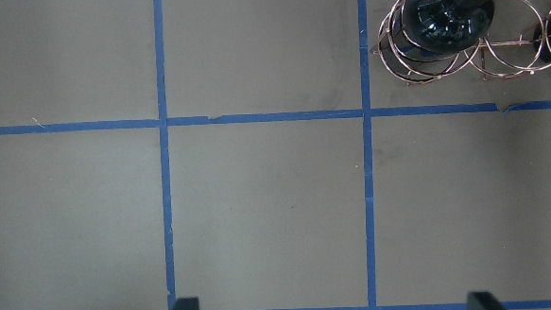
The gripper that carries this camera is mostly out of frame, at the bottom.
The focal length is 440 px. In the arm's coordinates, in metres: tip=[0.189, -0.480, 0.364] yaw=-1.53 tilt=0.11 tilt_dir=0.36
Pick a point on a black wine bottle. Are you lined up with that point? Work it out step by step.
Black wine bottle: pixel (448, 8)
Going straight down, the gripper lands at: (320, 194)
Error right in the image ≈ 0.100 m
Error up in the image ≈ 0.162 m
Image right, in the arm's axes = (cos(yaw), sin(yaw)) = (cos(-1.53), sin(-1.53)) = (0.041, -0.999)
Image up, in the arm's axes = (-sin(yaw), cos(yaw)) = (0.999, 0.041)
Move = error right × image right + error up × image up = 0.100 × (0.041, -0.999) + 0.162 × (0.999, 0.041) = (0.166, -0.093) m
New position = tip + move = (0.189, -0.480) + (0.166, -0.093) = (0.355, -0.573) m
Distance to move = √(0.166² + (-0.093)²) = 0.190 m
Lined up (within 0.02 m)? 0.190 ≥ 0.02, so no
